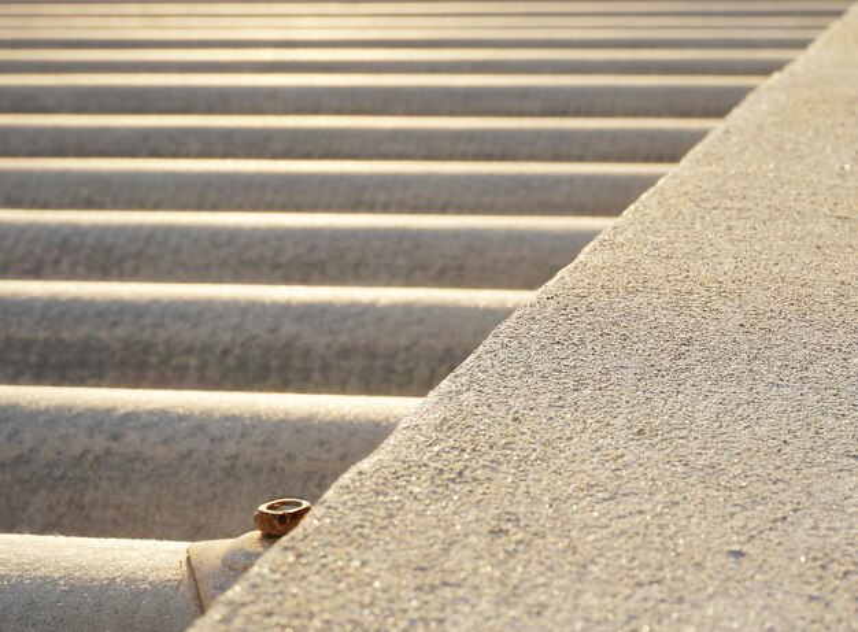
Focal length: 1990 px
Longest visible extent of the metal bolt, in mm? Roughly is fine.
roughly 23 millimeters
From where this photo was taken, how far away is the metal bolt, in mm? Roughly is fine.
roughly 778 millimeters
